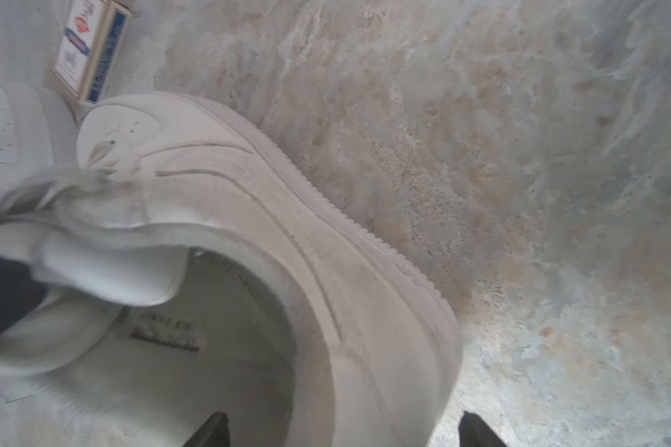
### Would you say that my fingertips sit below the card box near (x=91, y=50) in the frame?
Yes.

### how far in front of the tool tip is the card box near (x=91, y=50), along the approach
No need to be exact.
10 in along the approach axis.

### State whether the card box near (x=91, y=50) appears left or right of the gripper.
The answer is left.

